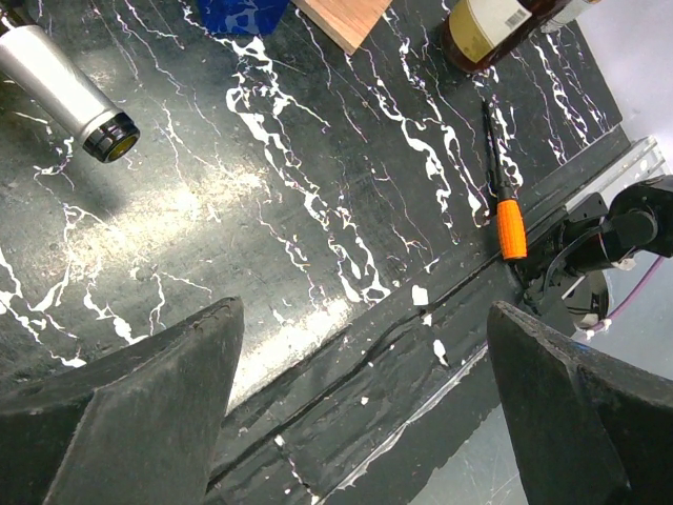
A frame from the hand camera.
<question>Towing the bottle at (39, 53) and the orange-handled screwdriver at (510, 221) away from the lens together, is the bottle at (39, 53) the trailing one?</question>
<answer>Yes</answer>
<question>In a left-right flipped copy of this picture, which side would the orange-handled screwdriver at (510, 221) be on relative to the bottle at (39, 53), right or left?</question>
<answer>Left</answer>
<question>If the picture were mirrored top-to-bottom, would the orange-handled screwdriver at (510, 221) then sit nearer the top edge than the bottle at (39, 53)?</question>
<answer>Yes</answer>
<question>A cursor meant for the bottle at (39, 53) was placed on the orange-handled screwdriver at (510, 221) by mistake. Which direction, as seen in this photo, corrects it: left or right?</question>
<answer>Left</answer>
